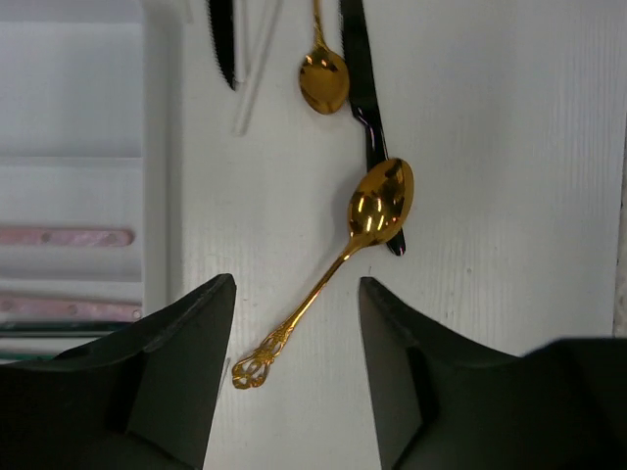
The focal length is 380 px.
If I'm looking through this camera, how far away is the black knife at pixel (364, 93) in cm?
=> 28 cm
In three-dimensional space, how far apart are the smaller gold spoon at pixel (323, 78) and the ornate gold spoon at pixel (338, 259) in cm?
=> 13 cm
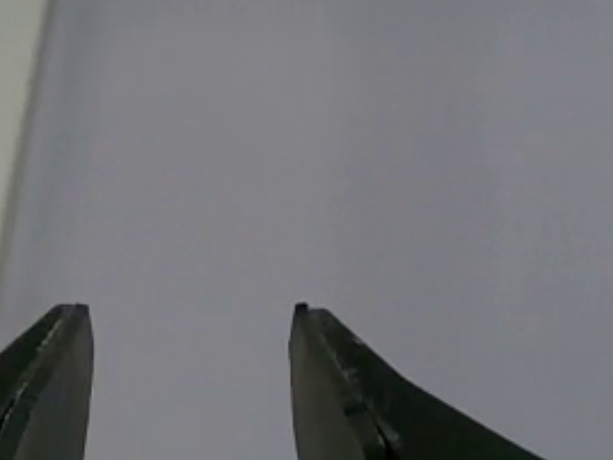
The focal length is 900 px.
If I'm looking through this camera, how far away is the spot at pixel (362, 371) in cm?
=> 11 cm
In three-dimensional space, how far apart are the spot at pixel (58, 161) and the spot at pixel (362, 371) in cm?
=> 51 cm
